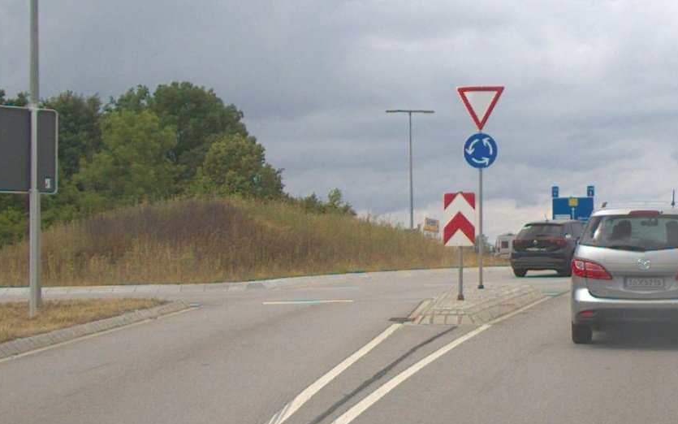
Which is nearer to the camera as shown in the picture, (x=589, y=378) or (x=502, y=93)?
(x=589, y=378)

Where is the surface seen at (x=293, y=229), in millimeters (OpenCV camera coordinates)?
(-1503, 566, 44960)

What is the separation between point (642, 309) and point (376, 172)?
6511 millimetres

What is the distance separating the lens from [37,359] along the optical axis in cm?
1468

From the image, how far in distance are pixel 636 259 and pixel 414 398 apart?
158 inches

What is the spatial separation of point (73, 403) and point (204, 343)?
514 centimetres

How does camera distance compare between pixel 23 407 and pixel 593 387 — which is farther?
pixel 593 387

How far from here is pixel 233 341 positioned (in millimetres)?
16619

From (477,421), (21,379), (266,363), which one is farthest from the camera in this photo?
(266,363)

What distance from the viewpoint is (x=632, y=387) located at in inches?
454

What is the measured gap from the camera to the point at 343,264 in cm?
4245

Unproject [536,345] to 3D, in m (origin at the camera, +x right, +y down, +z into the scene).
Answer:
(2.33, 1.51, 15.41)

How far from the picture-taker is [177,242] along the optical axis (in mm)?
41127

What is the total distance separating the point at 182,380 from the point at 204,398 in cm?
136

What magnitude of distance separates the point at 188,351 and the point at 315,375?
3.04 metres

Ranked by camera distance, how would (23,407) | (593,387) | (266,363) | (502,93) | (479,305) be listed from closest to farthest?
(23,407), (593,387), (266,363), (479,305), (502,93)

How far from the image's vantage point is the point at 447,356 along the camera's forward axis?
1440 centimetres

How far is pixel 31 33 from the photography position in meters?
21.1

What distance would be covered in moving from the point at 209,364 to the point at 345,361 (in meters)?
1.39

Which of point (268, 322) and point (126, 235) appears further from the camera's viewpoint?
point (126, 235)

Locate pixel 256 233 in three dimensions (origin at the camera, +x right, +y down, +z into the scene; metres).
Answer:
(-2.64, 0.68, 43.53)

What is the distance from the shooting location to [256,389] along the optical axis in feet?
38.9

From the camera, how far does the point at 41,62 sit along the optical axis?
21156 millimetres
